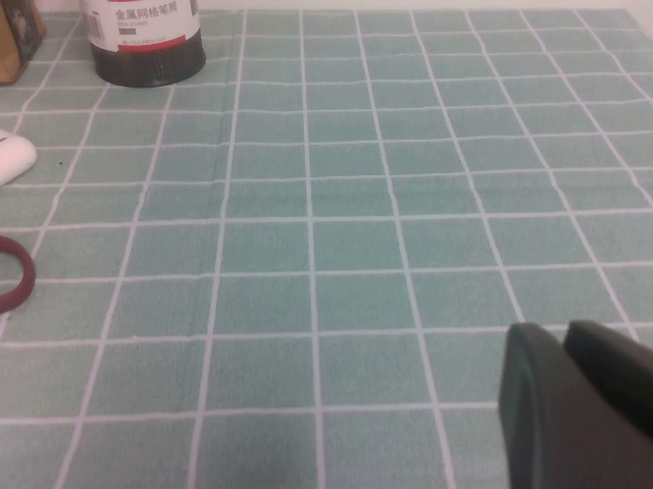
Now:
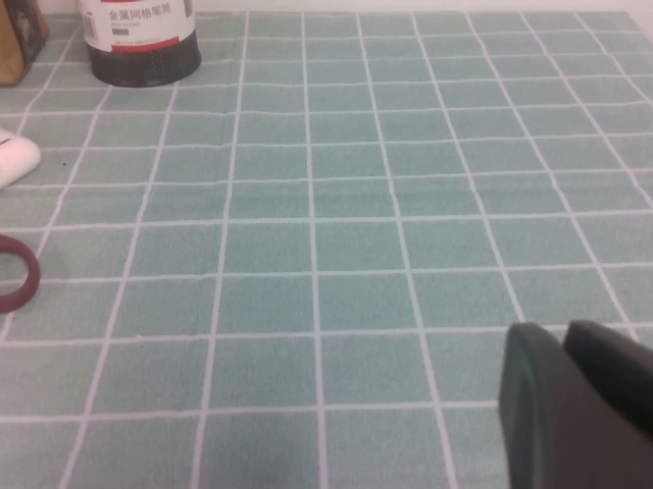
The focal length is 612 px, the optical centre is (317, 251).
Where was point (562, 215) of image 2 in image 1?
[562, 214]
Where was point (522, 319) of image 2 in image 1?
[522, 319]
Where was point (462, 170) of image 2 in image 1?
[461, 169]
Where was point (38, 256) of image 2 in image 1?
[33, 256]
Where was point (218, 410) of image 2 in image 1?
[215, 411]
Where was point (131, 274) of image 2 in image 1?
[127, 274]
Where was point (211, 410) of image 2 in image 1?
[208, 411]
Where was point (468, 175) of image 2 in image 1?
[467, 174]
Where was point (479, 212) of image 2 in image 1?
[478, 211]
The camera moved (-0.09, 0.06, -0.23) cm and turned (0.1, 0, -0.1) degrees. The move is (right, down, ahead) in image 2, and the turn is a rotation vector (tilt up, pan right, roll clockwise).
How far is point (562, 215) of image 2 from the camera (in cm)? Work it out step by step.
Same point in image 1: (562, 214)
Lens distortion: small
Without the rotation = (562, 214) rotated by (-0.1, 0, 0.1) degrees = (562, 215)
Parallax in x = 562 - 562 = 0 px, too small to triangulate
Depth ≈ 35.9 cm
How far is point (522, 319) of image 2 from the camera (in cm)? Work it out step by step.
Same point in image 1: (522, 319)
Lens distortion: small
Without the rotation = (522, 319) rotated by (-0.1, 0, 0.1) degrees = (522, 320)
Parallax in y = 320 - 319 = 1 px, too small to triangulate
Depth ≈ 29.8 cm
